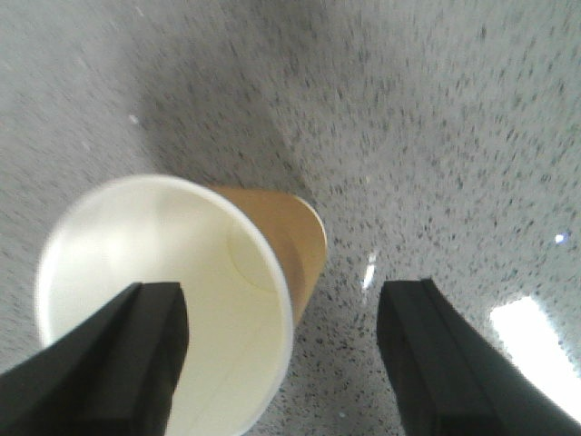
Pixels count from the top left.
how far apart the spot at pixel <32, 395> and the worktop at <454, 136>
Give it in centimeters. 21.6 centimeters
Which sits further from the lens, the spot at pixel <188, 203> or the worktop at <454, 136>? the worktop at <454, 136>
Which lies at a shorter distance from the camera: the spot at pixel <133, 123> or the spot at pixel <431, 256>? the spot at pixel <431, 256>
